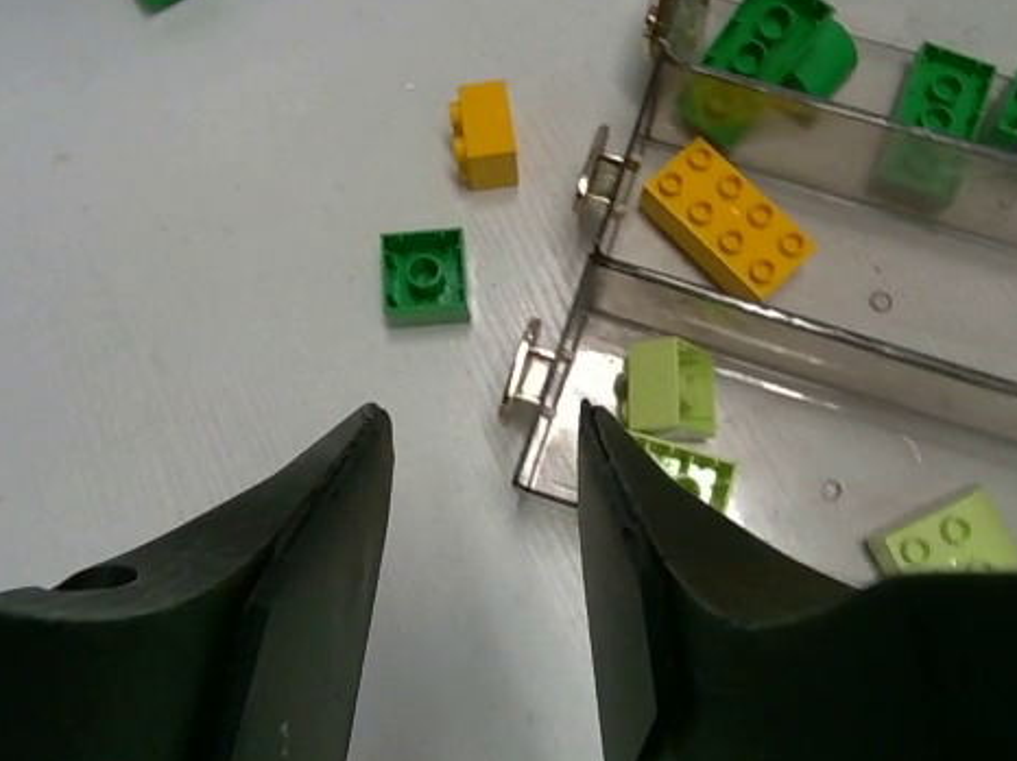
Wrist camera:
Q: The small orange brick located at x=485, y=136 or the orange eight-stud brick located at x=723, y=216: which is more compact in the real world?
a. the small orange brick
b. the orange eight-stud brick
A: a
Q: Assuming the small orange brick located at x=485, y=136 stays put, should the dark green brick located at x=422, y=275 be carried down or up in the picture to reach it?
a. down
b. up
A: b
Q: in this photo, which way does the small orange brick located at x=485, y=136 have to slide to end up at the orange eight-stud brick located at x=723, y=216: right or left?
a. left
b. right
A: b
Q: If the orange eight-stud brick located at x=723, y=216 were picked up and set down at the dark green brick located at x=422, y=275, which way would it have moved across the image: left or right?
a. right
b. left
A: b
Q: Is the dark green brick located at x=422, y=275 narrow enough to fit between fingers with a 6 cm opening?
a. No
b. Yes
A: b
